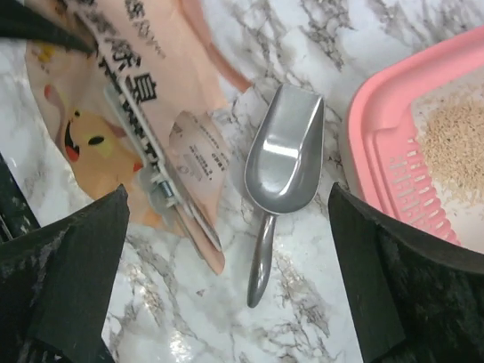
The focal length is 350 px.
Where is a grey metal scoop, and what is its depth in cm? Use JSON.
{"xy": [282, 172], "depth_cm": 39.7}
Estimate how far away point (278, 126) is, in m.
0.393
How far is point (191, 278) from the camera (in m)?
0.375
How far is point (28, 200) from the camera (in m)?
0.357
